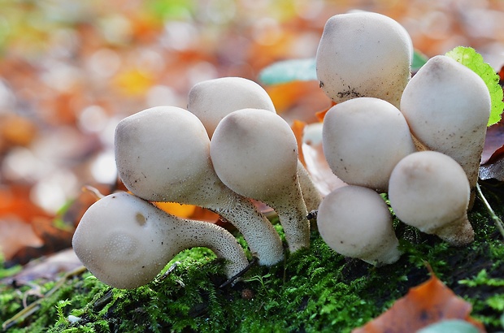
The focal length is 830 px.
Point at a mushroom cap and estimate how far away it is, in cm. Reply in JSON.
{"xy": [448, 110], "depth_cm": 21.8}
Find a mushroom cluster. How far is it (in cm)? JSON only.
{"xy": [271, 170], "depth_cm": 22.4}
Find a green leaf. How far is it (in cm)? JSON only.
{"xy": [484, 75], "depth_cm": 24.9}
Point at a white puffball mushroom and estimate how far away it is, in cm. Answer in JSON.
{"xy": [144, 240], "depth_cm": 23.1}
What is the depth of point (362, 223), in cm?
21.3
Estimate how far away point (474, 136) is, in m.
0.22
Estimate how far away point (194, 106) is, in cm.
24.4
